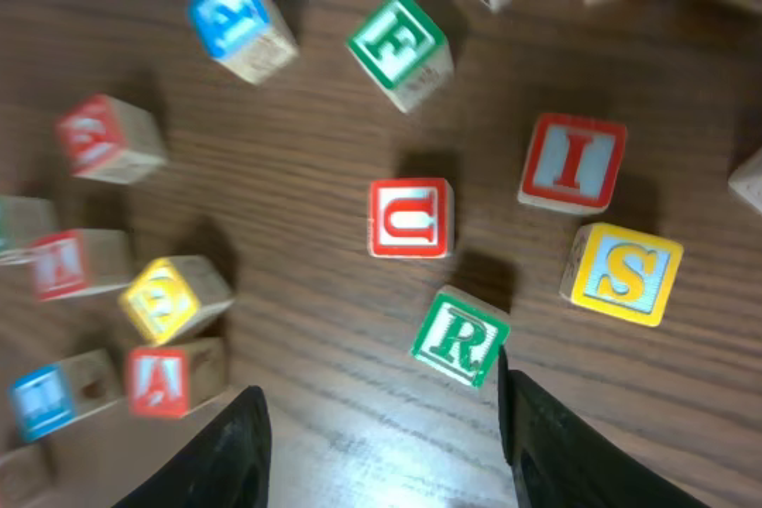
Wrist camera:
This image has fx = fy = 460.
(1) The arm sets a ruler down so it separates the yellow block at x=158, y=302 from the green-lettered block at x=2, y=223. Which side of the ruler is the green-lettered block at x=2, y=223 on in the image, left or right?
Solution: Left
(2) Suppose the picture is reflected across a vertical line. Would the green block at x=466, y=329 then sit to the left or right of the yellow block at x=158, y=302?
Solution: Left
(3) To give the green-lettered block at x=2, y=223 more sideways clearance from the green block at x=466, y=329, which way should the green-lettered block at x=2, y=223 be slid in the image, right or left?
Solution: Left
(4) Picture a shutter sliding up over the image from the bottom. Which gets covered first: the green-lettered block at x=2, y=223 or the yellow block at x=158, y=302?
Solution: The yellow block
